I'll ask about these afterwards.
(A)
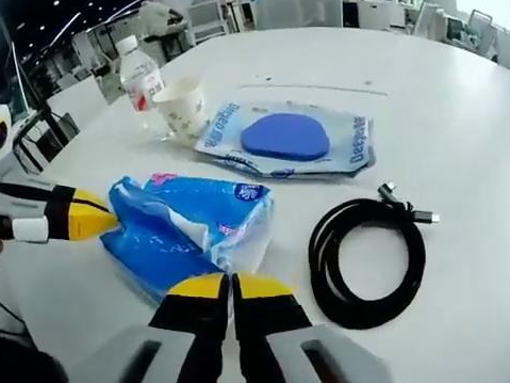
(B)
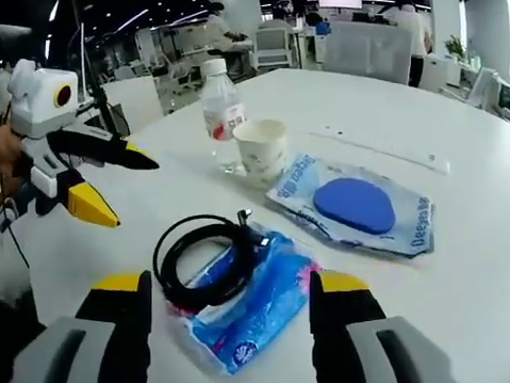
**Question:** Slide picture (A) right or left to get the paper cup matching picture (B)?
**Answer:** Right.

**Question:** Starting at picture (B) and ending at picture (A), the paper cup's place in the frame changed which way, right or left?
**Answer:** Left.

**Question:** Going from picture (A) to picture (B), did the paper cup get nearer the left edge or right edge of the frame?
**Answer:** Right edge.

